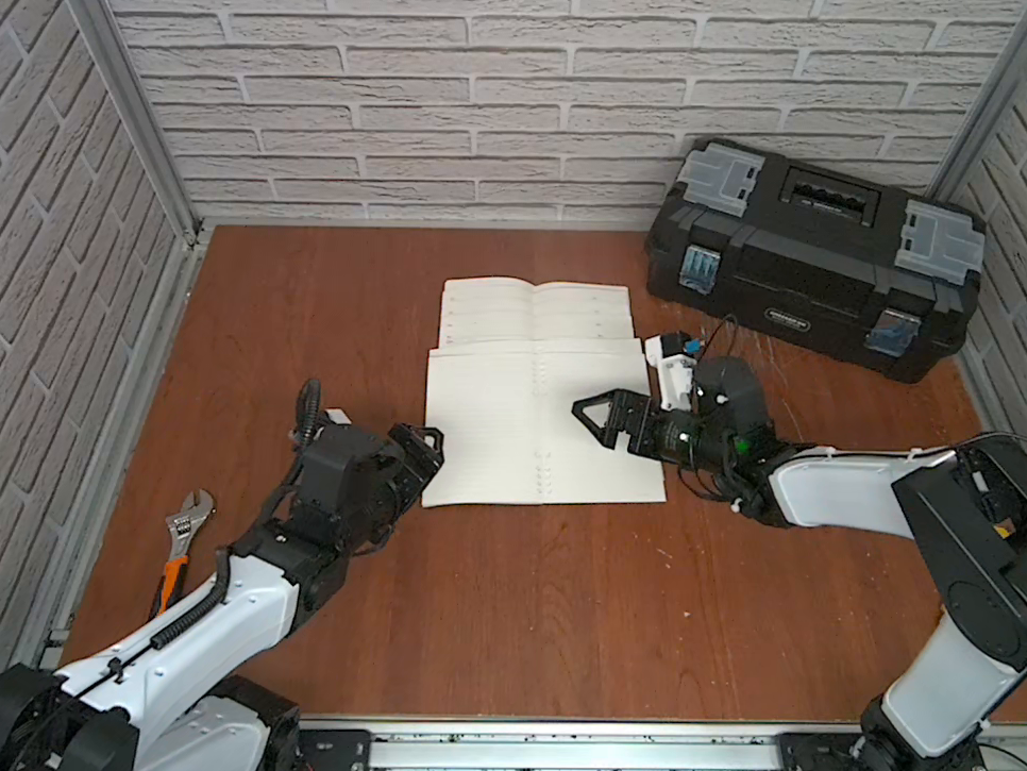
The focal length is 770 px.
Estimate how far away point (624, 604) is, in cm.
86.1
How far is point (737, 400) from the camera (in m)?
0.735
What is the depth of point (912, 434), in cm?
100.1
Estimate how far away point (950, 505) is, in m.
0.502
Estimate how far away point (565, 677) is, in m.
0.815
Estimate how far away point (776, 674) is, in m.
0.819
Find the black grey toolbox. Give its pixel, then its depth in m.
(865, 275), 0.957 m
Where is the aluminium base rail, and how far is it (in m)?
(745, 763), 0.771 m
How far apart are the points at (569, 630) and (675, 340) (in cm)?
33.9
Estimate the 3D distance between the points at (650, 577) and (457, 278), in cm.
51.5
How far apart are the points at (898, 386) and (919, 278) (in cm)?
18.1
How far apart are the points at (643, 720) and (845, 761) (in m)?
0.195
